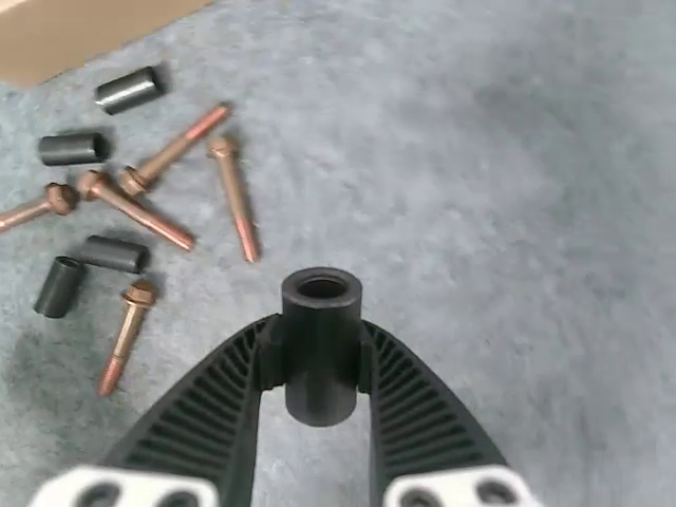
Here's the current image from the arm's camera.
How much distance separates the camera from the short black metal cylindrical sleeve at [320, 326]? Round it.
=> Roughly 5 inches
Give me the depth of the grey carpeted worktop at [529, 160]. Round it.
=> Roughly 11 inches
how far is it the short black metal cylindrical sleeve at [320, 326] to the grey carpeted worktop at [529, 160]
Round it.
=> Roughly 8 inches
